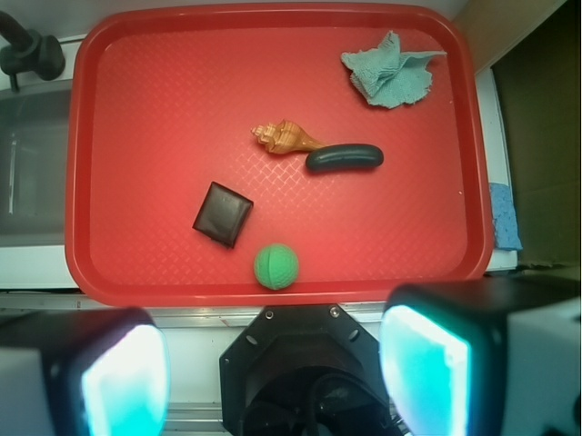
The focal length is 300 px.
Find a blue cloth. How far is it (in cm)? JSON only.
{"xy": [391, 74], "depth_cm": 28.6}
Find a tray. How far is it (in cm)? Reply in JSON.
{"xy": [165, 109], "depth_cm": 30.3}
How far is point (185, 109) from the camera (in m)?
0.304
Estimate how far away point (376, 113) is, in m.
0.304
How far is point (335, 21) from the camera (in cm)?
30.6
